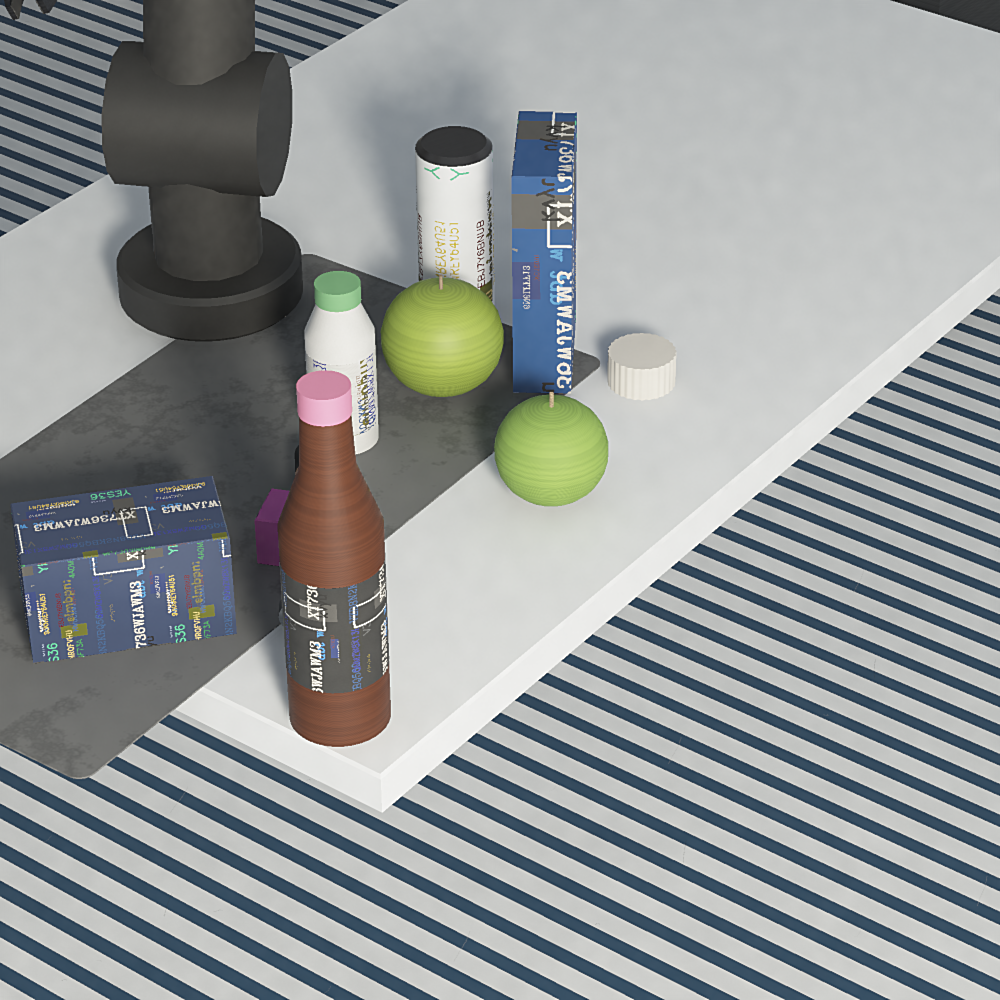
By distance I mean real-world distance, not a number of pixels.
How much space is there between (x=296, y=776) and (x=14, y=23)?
5.093 feet

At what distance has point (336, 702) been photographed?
177.4 centimetres

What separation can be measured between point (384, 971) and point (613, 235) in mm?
658

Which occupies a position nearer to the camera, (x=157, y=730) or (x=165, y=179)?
(x=165, y=179)

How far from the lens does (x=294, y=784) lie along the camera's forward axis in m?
2.72

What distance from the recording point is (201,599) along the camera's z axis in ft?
6.10

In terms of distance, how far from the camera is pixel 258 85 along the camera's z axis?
6.790 feet

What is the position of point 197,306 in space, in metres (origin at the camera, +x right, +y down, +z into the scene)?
(-0.209, -0.134, 2.132)

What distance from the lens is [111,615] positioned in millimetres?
1850

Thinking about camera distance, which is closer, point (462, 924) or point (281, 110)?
point (281, 110)

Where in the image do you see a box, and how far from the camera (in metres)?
(544, 251), 2.030 metres

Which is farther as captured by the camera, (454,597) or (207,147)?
(207,147)

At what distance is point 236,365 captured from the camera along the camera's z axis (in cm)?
212.8

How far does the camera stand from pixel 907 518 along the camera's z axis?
3038mm

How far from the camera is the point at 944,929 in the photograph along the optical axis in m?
2.56

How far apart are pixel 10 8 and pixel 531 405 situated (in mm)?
430

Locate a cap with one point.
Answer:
(641, 366)

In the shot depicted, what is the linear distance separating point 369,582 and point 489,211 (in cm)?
46.7

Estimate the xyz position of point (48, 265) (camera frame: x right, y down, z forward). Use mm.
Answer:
(-328, -170, 2242)
